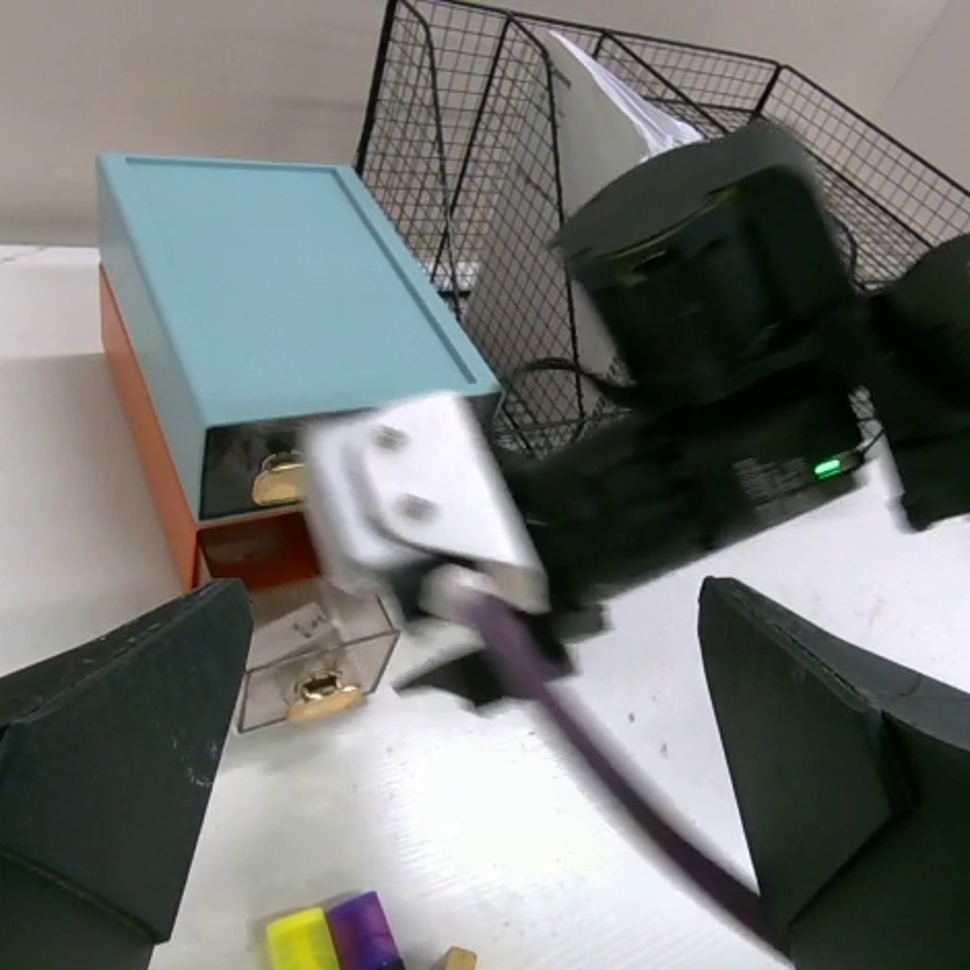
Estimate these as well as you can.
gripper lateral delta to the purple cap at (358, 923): 5.8 cm left
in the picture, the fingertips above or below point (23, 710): above
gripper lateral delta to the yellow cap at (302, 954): 8.0 cm left
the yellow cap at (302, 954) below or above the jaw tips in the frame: below
